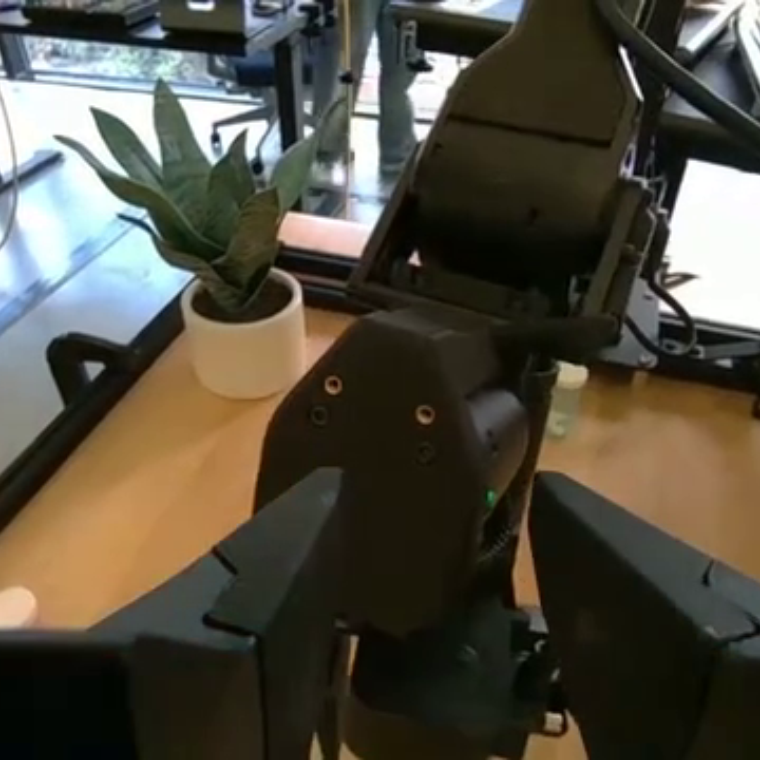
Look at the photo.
1. does the gripper need to shift left to line up with the white cap seen at [13, 604]
yep
2. how far ahead along the gripper direction is the white cap seen at [13, 604]
Report lengths in cm. Digits only.
20.4
